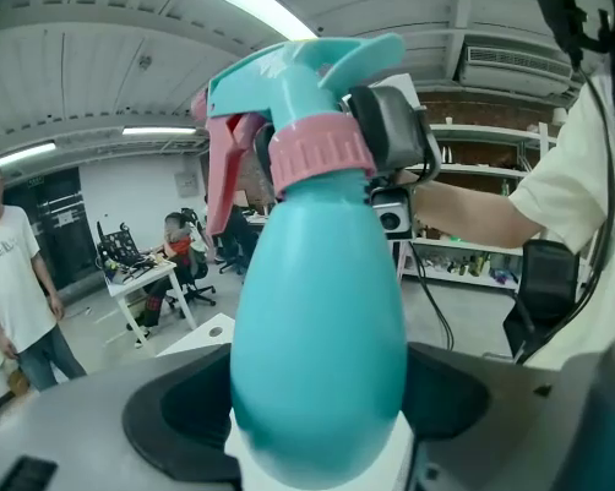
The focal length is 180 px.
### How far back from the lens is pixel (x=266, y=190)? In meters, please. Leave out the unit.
3.93

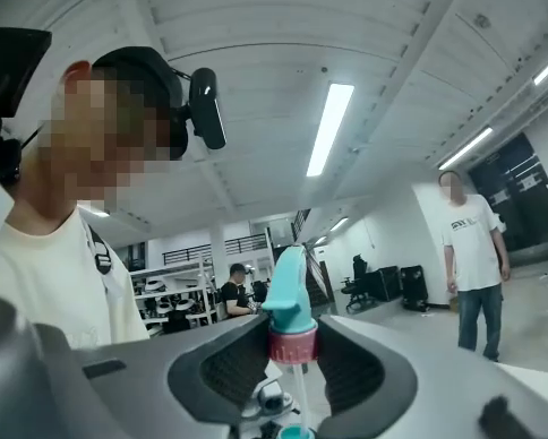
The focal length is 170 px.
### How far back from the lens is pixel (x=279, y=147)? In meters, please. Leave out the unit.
2.21

